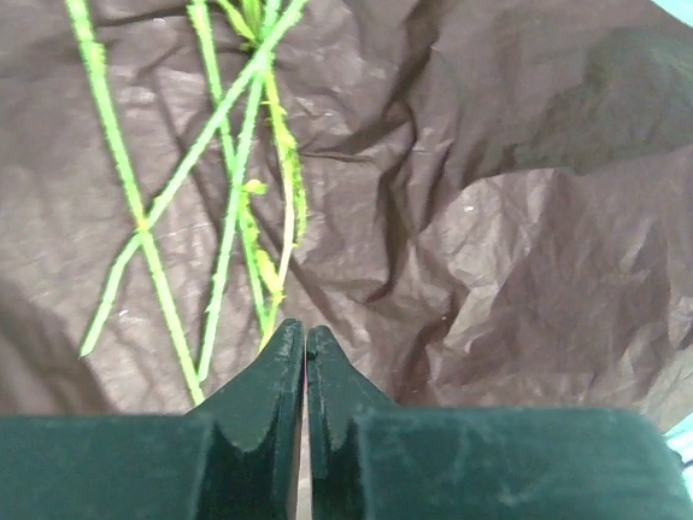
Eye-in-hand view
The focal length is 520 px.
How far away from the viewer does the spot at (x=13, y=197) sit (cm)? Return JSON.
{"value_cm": 24.0}
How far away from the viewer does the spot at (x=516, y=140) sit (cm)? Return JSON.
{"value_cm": 29.3}
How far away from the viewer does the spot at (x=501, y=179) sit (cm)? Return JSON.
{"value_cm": 28.3}
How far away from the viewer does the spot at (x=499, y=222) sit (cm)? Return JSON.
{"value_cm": 29.0}
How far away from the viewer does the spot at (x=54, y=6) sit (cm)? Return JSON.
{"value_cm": 23.5}
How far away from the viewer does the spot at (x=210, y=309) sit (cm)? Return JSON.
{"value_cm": 29.9}
